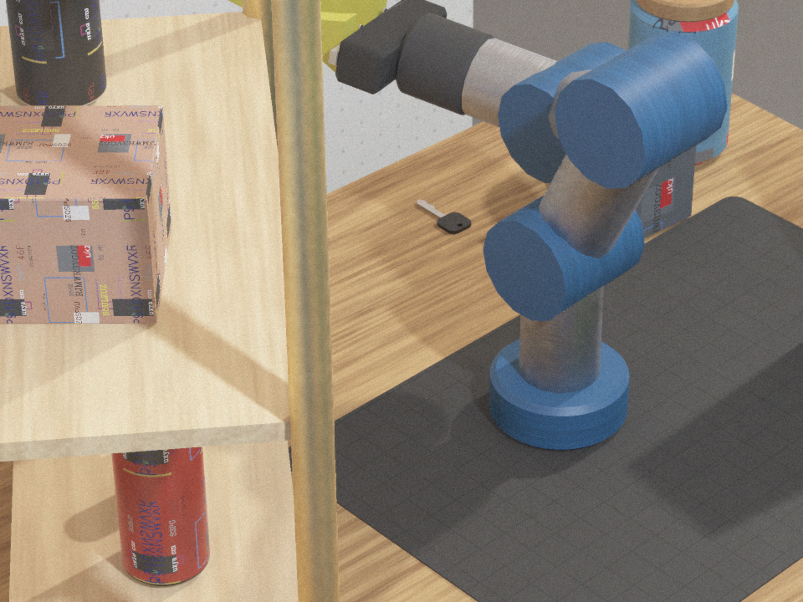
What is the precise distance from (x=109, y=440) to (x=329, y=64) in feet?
1.651

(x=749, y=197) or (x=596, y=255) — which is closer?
(x=596, y=255)

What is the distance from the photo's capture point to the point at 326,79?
212.3 centimetres

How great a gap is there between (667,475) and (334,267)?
12.67 inches

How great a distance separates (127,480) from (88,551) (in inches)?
3.65

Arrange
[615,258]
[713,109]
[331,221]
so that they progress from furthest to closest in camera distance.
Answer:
[331,221] > [615,258] > [713,109]

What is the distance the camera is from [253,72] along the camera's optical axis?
4.857 feet

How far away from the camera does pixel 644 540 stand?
5.009 ft

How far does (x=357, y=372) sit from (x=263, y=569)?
0.218 meters

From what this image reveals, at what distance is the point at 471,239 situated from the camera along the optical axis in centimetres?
180.1

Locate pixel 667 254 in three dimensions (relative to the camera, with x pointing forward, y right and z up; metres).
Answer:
(1.780, 0.191, 0.033)

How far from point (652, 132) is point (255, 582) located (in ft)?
1.173

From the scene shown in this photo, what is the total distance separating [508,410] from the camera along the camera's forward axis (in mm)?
1595

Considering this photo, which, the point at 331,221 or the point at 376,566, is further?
the point at 331,221

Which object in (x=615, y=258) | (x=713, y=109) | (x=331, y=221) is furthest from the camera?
(x=331, y=221)

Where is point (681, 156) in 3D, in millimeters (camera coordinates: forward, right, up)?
(1780, 200, 103)

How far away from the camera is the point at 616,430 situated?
1.608m

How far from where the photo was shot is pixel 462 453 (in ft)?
5.242

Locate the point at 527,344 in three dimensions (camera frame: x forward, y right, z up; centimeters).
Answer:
(158.3, 8.0, -2.7)

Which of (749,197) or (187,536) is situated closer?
(187,536)

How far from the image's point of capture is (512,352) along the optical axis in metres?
1.628

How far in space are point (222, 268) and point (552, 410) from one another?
0.339 meters

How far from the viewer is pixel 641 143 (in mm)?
1411
